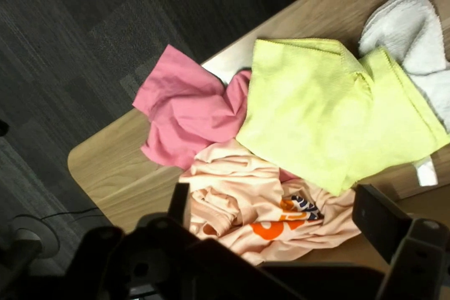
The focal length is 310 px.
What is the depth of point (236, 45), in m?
0.409
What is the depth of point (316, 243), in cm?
46.1
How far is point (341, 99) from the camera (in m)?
0.367
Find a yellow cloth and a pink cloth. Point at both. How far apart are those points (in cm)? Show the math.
Yellow cloth: at (322, 112), depth ≈ 38.3 cm
Pink cloth: at (193, 112), depth ≈ 41.5 cm
Difference in the image plane ≈ 16.3 cm
Depth difference = 41.5 − 38.3 = 3.2 cm
Distance = √(difference in the image plane² + depth difference²) = √(16.3² + 3.2²) = 16.6 cm
